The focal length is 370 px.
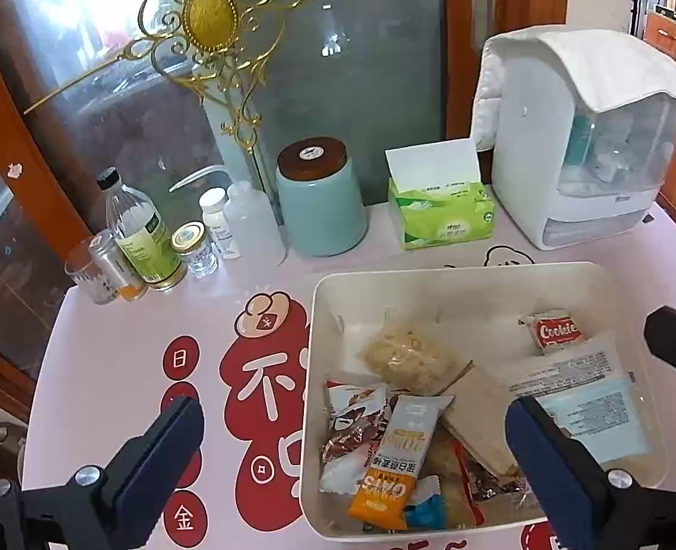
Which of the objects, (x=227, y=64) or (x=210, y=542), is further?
(x=227, y=64)

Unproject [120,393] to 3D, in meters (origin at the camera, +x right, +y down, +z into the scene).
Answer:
(-0.279, 0.146, 0.389)

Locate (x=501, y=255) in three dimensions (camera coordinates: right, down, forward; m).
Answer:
(0.215, -0.028, 0.446)

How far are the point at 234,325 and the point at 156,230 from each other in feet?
0.535

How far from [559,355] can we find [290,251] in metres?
0.362

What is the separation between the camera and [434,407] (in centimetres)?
28.2

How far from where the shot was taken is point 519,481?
8.49 inches

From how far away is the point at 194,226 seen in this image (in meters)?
0.475

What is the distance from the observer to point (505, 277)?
0.338 meters

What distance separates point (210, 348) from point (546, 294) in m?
0.394

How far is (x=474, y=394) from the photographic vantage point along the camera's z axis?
0.278 meters

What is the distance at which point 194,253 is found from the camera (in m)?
0.464

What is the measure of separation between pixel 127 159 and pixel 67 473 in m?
0.428

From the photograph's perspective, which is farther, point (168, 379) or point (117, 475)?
point (168, 379)

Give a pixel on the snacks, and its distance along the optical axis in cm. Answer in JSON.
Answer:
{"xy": [400, 464], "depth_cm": 24.8}

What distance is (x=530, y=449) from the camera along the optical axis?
8.1 cm

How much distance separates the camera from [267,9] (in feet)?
1.113

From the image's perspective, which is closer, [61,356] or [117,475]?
[117,475]
